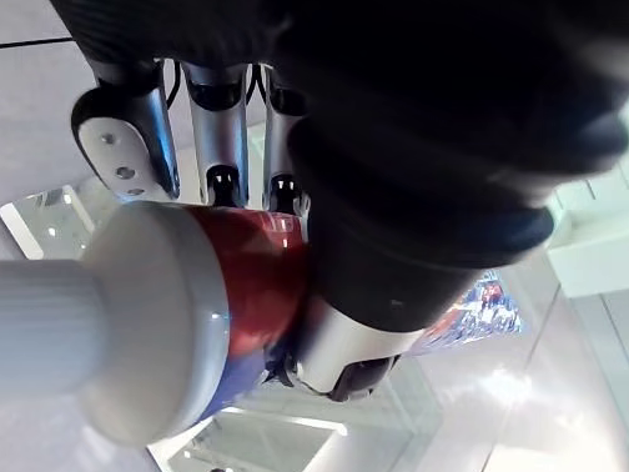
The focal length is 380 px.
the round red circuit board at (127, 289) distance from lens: Not in this picture.
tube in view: Yes.
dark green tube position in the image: Not in view.
